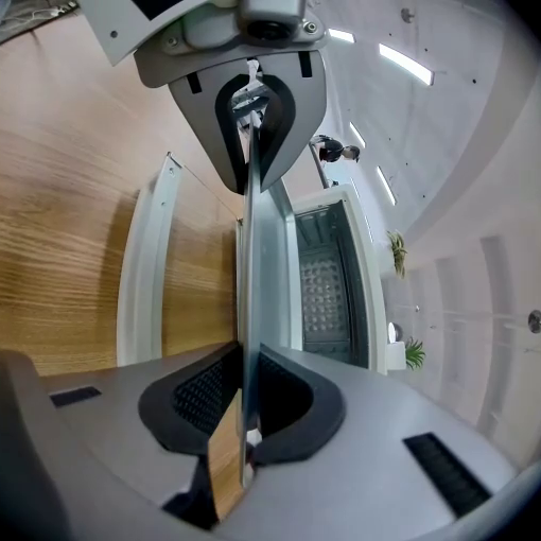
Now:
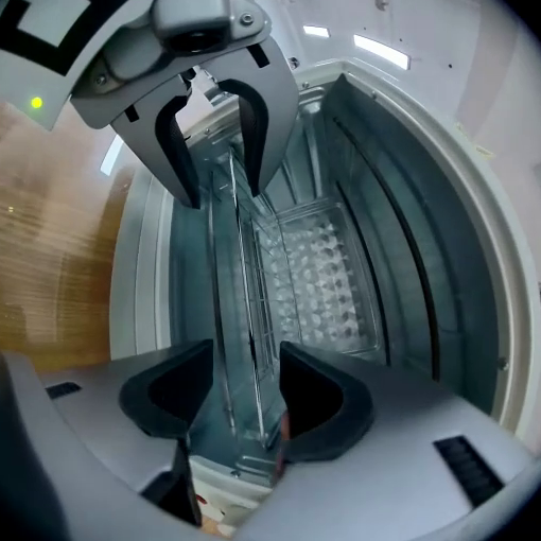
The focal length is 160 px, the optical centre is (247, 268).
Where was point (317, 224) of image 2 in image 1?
[321, 259]
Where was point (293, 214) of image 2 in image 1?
[307, 250]
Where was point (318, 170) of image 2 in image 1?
[324, 233]
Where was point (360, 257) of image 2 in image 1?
[344, 284]
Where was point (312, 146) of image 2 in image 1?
[320, 225]
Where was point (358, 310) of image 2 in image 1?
[339, 315]
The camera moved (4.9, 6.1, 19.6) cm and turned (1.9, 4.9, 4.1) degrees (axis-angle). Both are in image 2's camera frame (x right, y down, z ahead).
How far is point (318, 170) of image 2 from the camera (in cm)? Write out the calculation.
In image 1: (324, 233)
Lens distortion: too large to triangulate
Estimated depth ≈ 21.6 cm
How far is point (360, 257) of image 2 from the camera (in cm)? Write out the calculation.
In image 1: (344, 284)
Lens distortion: too large to triangulate
Estimated depth ≈ 24.7 cm
